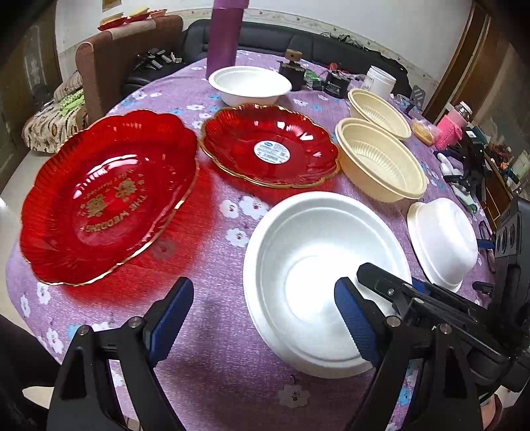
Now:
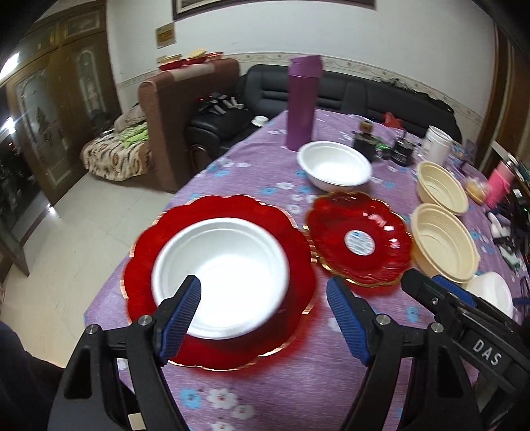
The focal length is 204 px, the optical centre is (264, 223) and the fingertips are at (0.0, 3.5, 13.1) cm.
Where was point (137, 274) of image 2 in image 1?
[36, 211]
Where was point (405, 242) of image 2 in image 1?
[328, 150]
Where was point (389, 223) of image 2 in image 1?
[309, 133]
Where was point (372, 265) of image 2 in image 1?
[286, 172]
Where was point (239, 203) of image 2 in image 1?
[136, 117]
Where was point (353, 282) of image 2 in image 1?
[259, 184]
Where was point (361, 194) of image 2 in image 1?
[275, 107]
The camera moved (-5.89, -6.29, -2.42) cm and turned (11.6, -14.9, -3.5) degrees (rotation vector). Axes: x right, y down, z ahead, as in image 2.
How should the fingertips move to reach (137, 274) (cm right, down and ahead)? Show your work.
Same point in image 1: (36, 211)
Lens distortion: too large to triangulate
Depth by eye ≈ 19.3 cm
Right of the camera ≈ -14.4 cm
Down from the camera ≈ 5.8 cm
Offset = (right, down, depth) - fingertips = (-14.4, 5.8, 19.3) - (0.0, 3.5, 13.1) = (-14.4, 2.3, 6.2) cm
Between the fingers? no
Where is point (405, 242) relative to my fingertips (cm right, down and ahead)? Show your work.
Same point in image 1: (328, 150)
Lens distortion: too large to triangulate
Depth by eye ≈ 23.6 cm
Right of the camera ≈ 19.9 cm
Down from the camera ≈ 2.6 cm
Offset = (right, down, depth) - fingertips = (19.9, 2.6, 23.6) - (0.0, 3.5, 13.1) = (19.9, -0.9, 10.5) cm
Between the fingers? no
